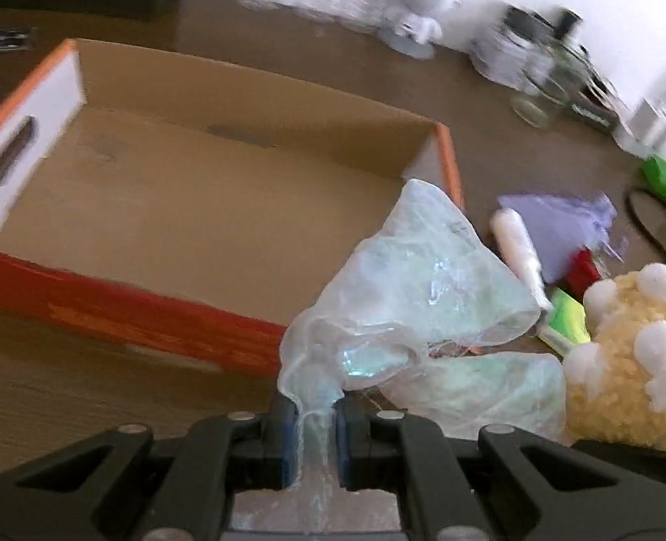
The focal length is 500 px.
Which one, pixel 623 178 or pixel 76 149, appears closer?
pixel 76 149

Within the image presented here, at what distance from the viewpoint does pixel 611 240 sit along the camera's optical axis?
0.519m

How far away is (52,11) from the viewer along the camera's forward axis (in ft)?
1.668

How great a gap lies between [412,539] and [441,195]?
141 millimetres

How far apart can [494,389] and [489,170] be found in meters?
0.418

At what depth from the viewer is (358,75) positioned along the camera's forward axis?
572 millimetres

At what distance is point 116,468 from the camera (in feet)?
0.239

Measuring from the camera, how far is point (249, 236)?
0.372m

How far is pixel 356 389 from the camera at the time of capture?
13.7cm

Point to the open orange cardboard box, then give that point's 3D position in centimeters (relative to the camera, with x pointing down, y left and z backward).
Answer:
(106,290), at (1.0, 11.7, -24.3)

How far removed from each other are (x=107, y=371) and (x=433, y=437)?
24.6cm

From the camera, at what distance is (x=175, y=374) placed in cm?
29.3

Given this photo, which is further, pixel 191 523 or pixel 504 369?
pixel 504 369

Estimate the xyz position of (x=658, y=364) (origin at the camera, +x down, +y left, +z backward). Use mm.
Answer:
(33, -115, -149)

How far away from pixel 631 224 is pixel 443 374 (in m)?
0.545

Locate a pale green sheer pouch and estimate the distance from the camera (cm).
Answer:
[408, 303], 15.5 cm

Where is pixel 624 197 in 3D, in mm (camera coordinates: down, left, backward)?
(-99, -395, -597)

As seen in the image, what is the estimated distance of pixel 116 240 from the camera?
0.337 metres

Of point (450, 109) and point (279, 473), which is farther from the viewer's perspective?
point (450, 109)
